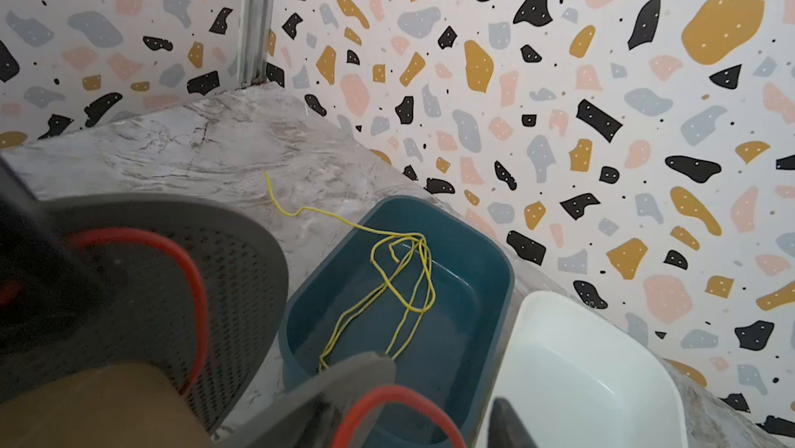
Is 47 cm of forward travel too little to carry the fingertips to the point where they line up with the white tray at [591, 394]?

no

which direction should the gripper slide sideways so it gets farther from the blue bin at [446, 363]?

left

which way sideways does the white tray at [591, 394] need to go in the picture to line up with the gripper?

left

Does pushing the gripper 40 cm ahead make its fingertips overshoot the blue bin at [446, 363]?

yes

